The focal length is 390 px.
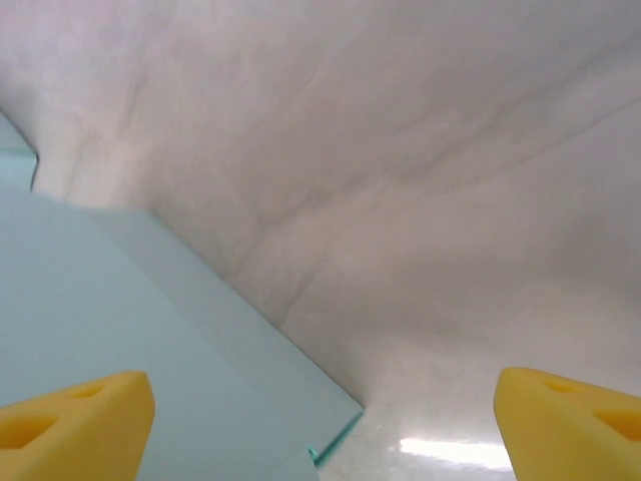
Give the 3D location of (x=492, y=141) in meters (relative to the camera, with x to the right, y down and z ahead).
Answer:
(0.056, -0.032, 0.124)

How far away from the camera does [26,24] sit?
0.262 metres

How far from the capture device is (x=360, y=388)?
0.157 metres

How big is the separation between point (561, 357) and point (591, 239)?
0.037 m

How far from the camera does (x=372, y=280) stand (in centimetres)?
15.0

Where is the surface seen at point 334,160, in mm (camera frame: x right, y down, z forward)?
(7, -32, 153)

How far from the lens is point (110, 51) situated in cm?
21.9

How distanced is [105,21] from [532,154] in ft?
0.759

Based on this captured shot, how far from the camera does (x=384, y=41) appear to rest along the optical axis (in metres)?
0.139

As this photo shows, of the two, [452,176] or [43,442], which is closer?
[43,442]

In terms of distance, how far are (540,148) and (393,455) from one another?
12.2 cm

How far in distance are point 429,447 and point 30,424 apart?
0.414 feet

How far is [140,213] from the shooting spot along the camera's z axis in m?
0.210

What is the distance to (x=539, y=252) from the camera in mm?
120

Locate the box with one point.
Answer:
(120, 331)

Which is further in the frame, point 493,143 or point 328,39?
point 328,39

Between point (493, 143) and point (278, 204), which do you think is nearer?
point (493, 143)

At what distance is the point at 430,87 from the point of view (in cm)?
13.2
